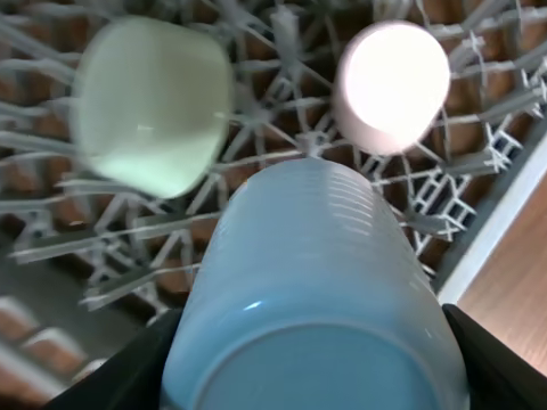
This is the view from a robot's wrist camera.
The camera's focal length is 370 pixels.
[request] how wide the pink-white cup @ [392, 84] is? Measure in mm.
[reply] 61
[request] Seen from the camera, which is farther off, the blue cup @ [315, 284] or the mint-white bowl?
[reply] mint-white bowl
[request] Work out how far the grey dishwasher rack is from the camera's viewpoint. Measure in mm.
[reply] 292
